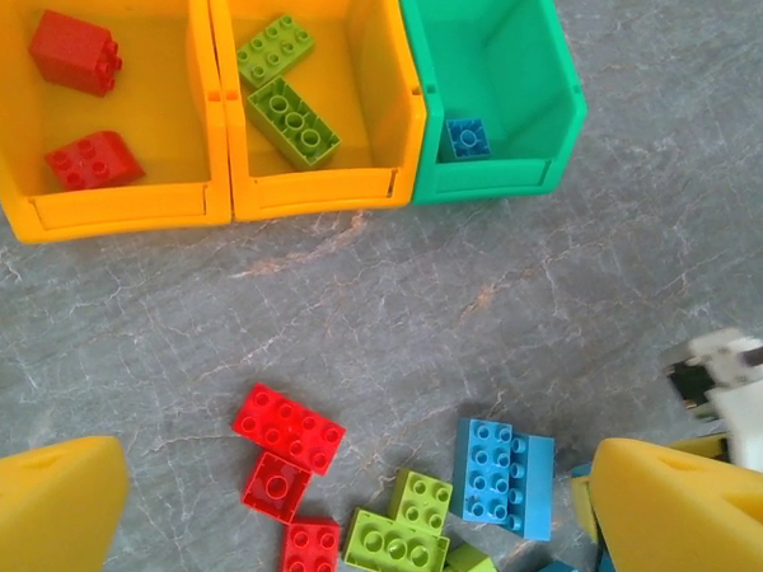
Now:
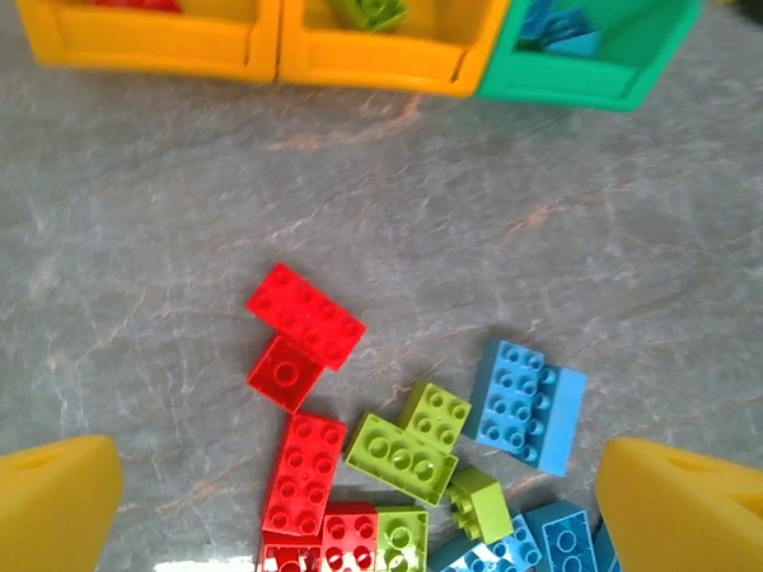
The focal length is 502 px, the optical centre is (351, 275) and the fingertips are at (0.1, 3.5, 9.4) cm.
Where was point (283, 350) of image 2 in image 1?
[271, 466]
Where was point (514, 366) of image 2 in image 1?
[486, 441]
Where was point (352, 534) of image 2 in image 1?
out of view
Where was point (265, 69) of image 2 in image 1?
[222, 214]
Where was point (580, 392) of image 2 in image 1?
[551, 455]
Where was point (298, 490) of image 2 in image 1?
out of view
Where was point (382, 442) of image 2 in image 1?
[375, 536]
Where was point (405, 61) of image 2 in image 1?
[343, 187]
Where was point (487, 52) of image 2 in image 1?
[415, 168]
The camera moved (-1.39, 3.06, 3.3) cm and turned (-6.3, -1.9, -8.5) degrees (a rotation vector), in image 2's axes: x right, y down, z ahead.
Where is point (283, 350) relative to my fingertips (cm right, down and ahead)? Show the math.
Match in image 1: (271, 466)
Lens distortion: small
With the camera's turn undone = (271, 466) rotated by (6.3, 1.9, 8.5) degrees = (268, 392)
Shift in y = 392 - 350 = 42 px
Pixels from centre = 392 - 275 = 117 px
Depth = (focal length · move down - pixels from centre · move ahead) / shift = (502 · 3.06 - 117 · 3.3) / 42 = (1536.12 - 386.1) / 42 = 1150.02 / 42 = 27.4 cm
Right of the camera = (x - centre x) · depth / focal length = (283 - 351) · 27.4 / 502 = -3.7 cm
Down from the camera = (y - centre y) · depth / focal length = (350 - 275) · 27.4 / 502 = 4.1 cm
From the fingertips = (right, down, depth) - fingertips = (-3.7, 4.1, 27.4) - (0.1, 3.5, 9.4) = (-3.8, 0.6, 18.0) cm
Between the fingers? no
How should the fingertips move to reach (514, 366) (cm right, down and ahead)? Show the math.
Match in image 1: (486, 441)
Lens distortion: small
With the camera's turn undone = (486, 441) rotated by (6.3, 1.9, 8.5) degrees = (478, 402)
Shift in x = 478 - 514 = -36 px
Pixels from centre = 478 - 351 = 127 px
Depth = (focal length · move right - pixels from centre · move ahead) / shift = (502 · (-1.39) - 127 · 3.3) / (-36) = (-697.78 - 419.1) / (-36) = -1116.88 / (-36) = 31.0 cm
Right of the camera = (x - centre x) · depth / focal length = (514 - 351) · 31.0 / 502 = 10.1 cm
Down from the camera = (y - centre y) · depth / focal length = (366 - 275) · 31.0 / 502 = 5.6 cm
From the fingertips = (right, down, depth) - fingertips = (10.1, 5.6, 31.0) - (0.1, 3.5, 9.4) = (10.0, 2.1, 21.6) cm
Between the fingers? no
